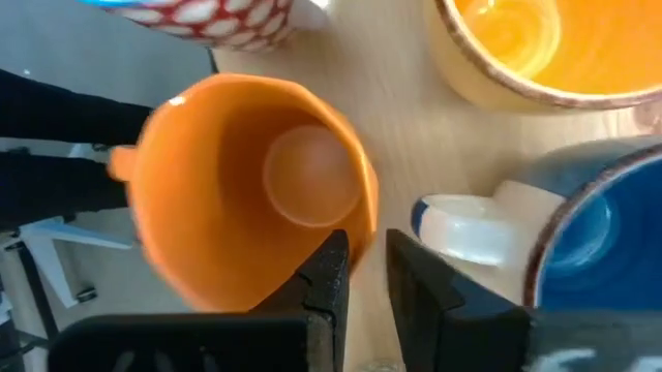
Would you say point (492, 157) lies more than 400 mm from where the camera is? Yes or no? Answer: No.
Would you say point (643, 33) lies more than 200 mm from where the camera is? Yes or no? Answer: No.
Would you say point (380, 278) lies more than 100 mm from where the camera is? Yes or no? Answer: Yes.
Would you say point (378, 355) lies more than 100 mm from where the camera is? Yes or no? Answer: Yes.
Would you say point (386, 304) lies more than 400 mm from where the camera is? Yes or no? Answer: No.
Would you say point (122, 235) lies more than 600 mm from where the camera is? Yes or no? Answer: Yes.
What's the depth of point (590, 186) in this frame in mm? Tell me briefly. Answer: Looks like 87 mm.
